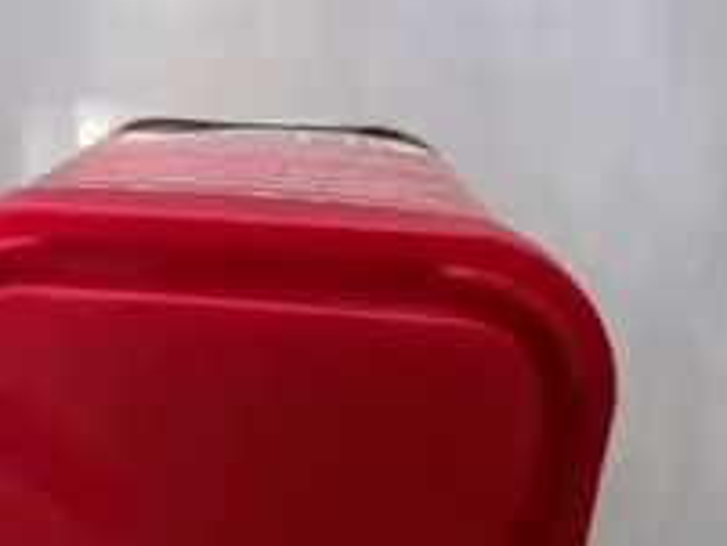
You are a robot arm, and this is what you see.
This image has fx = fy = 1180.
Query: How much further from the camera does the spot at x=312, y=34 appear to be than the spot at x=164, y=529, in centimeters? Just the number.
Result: 18.1
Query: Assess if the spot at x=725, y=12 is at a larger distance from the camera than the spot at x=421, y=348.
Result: yes
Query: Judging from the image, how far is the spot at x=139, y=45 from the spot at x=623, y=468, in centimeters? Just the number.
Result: 13.3
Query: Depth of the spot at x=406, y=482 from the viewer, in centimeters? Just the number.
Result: 7.9
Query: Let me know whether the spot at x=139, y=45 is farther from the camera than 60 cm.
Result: no
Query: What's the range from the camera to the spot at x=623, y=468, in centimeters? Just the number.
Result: 25.1
